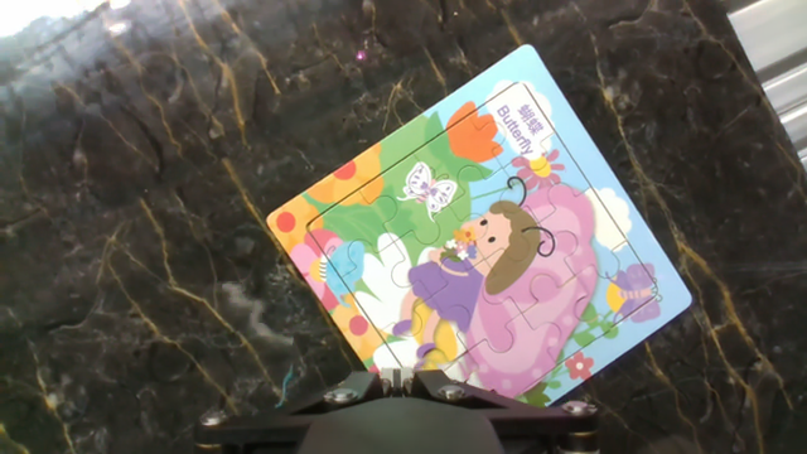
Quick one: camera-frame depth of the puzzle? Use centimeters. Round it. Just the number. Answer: 27
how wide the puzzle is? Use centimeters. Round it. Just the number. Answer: 15
